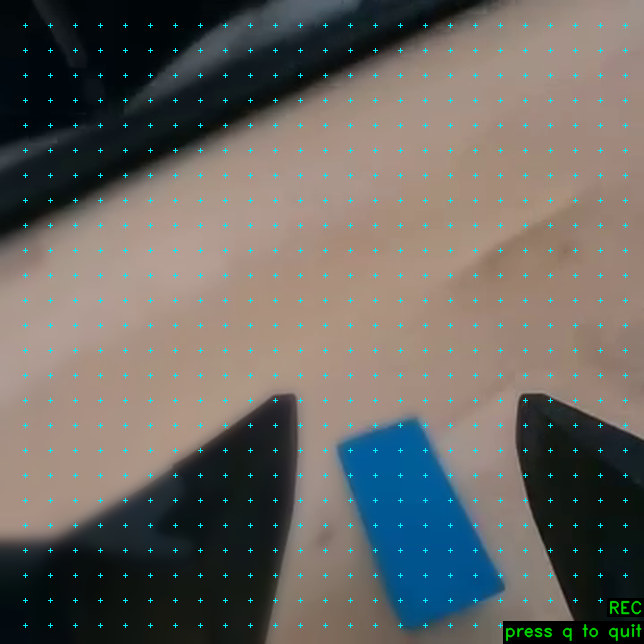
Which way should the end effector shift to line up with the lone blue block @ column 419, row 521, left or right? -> Right.
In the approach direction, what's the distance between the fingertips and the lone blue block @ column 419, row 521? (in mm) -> 48 mm.
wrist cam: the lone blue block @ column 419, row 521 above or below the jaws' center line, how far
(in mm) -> Down 59 mm.
